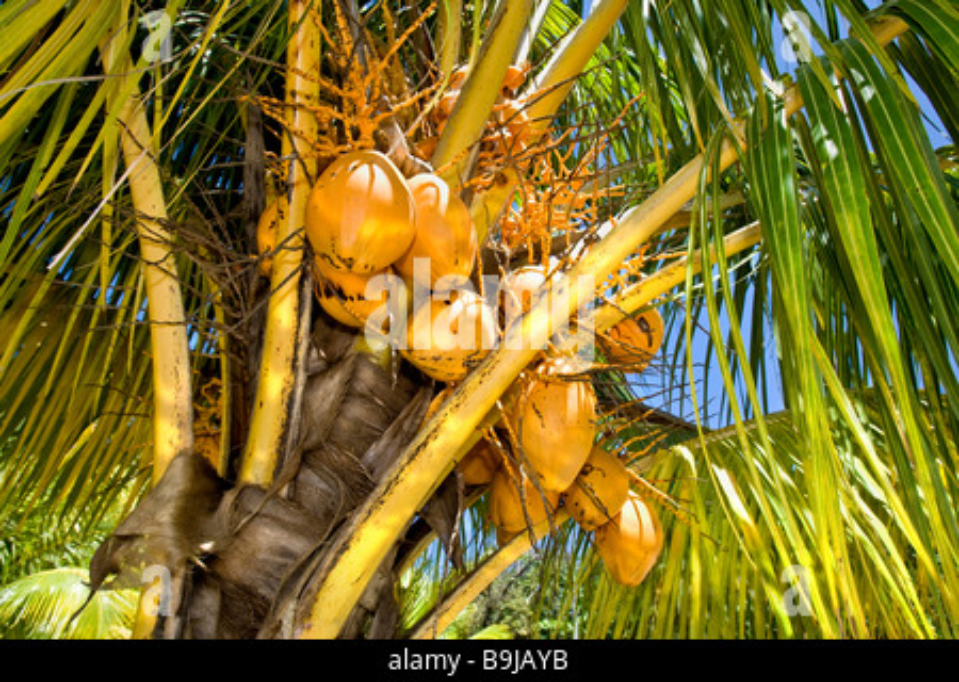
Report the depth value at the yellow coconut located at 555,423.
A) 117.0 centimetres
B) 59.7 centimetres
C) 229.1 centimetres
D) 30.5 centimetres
C

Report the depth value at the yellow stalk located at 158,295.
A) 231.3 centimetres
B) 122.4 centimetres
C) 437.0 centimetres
A

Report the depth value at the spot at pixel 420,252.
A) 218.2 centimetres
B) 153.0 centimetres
A

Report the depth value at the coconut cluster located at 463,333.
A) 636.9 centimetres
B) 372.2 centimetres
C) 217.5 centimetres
C

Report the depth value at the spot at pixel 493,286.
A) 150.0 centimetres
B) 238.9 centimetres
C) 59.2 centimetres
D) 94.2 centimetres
B

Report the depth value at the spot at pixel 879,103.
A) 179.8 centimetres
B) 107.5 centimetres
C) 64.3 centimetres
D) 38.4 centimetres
A

